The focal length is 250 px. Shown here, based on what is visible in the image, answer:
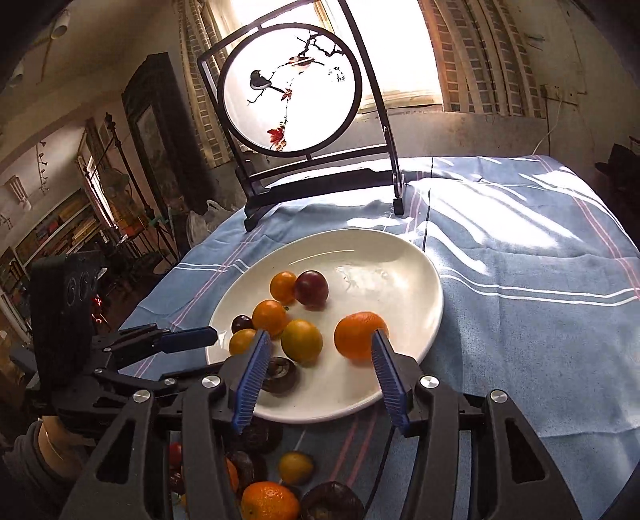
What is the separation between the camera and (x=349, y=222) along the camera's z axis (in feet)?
1.41

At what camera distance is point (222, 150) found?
1.10 meters

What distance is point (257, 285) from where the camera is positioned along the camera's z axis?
0.33 meters

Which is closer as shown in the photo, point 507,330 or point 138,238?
point 507,330

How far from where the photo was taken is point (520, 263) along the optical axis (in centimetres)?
22.7

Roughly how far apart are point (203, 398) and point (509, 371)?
0.701 ft

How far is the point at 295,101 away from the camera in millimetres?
397

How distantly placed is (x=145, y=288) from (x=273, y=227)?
275.9cm

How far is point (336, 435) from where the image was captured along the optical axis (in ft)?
0.54

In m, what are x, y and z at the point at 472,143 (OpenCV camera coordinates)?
(0.653, -0.563, 0.815)

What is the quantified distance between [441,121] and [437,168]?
0.57m

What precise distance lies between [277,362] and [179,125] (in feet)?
5.66

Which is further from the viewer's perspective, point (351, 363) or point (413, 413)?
point (351, 363)

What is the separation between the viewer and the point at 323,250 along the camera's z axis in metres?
0.34

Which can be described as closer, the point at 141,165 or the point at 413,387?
the point at 413,387

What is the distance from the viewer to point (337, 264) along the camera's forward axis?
1.061 ft

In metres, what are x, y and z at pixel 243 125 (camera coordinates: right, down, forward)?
(-0.168, -0.316, 0.440)
